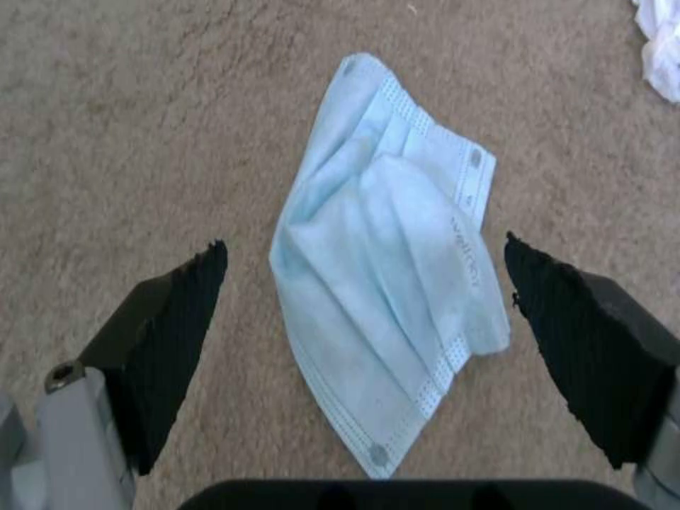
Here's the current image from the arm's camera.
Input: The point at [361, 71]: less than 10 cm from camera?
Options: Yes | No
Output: No
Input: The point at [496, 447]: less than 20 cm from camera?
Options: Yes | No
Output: Yes
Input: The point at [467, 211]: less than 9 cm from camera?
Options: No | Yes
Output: No
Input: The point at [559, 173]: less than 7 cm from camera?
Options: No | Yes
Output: No
